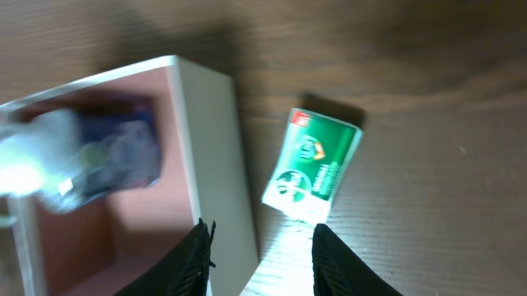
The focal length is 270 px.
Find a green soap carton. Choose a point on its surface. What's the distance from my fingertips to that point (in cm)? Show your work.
Where the fingertips would meet: at (260, 244), depth ≈ 9.5 cm
Green soap carton: at (323, 138), depth ≈ 20.5 cm
Forward = object depth - fingertip depth = 20.5 - 9.5 = 11.0 cm
Right of the fingertips ≈ 4.8 cm
Down from the fingertips ≈ -4.1 cm
Straight-line distance = √(forward² + right² + down²) = √(11.0² + 4.8² + (-4.1)²) = 12.7 cm
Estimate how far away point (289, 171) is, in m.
0.214
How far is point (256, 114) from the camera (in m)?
0.254
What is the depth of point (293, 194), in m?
0.213
